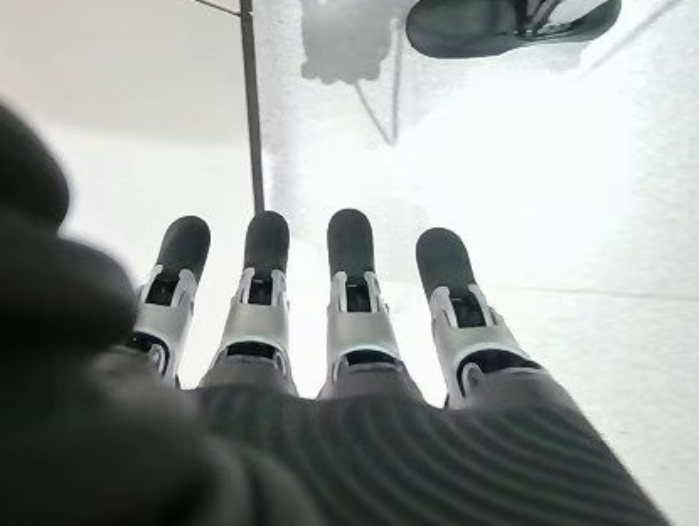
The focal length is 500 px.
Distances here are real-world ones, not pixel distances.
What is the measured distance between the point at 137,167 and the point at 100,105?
0.048 meters

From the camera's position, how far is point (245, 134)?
458 mm

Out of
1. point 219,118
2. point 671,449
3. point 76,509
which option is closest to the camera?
point 76,509

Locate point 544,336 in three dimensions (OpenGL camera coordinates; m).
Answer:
(0.196, -0.074, -0.558)

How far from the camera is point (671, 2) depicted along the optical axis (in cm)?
47.0

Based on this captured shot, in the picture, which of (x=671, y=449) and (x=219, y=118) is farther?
(x=671, y=449)

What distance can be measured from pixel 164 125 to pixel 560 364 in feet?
1.515

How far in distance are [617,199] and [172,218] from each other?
0.415m

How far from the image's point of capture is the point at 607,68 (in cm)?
48.8

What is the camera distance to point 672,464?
0.579 m

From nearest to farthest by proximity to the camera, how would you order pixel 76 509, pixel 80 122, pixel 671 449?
pixel 76 509 → pixel 80 122 → pixel 671 449

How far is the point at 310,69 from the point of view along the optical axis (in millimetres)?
511

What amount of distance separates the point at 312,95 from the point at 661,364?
1.444 ft

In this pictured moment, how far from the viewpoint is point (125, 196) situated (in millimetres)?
286

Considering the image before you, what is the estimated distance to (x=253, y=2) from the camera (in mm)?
498

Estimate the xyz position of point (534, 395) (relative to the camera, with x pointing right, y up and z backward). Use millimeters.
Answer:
(27, -20, -82)

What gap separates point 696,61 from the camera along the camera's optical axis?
48.2cm

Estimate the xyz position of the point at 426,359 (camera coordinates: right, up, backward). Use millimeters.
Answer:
(83, -106, -582)

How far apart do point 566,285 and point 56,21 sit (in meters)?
0.498

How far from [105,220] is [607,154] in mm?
452

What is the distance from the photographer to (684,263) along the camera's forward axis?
52.5 centimetres

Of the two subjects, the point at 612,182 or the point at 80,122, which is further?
the point at 612,182
